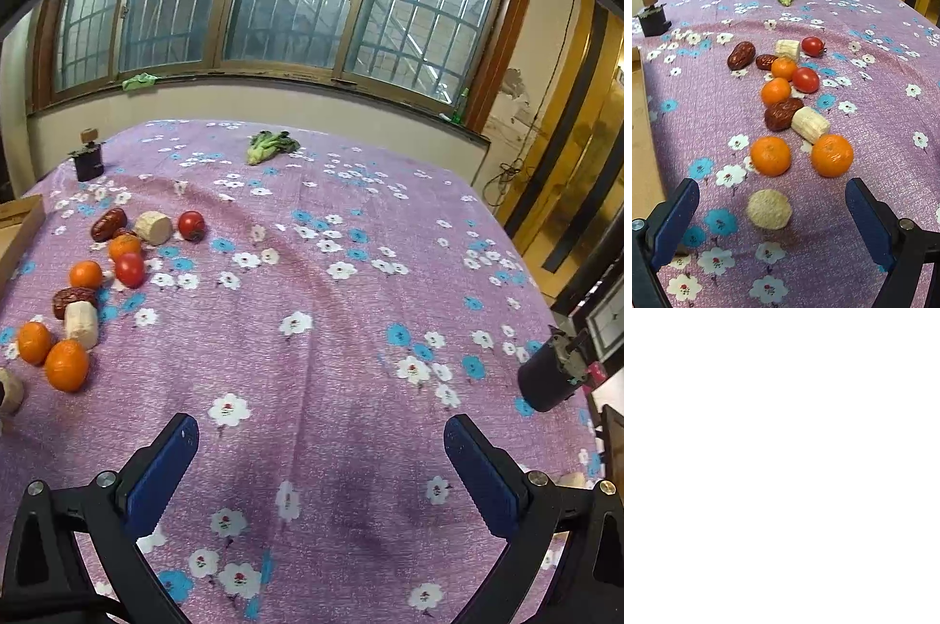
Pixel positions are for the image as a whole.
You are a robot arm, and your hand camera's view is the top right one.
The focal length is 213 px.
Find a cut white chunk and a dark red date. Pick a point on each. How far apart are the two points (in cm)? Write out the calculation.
Cut white chunk: pixel (810, 125), depth: about 18.8 cm
Dark red date: pixel (782, 114), depth: about 19.5 cm
Gap in the image plane: about 2.7 cm
Depth gap = 19.5 - 18.8 = 0.7 cm
Total distance = sqrt(gap in the image plane^2 + depth gap^2) = sqrt(2.7^2 + 0.7^2) = 2.8 cm
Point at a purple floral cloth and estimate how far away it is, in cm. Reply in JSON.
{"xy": [885, 111], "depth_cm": 22.9}
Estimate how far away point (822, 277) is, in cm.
12.1
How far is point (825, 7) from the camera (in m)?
0.451
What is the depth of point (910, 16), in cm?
48.1
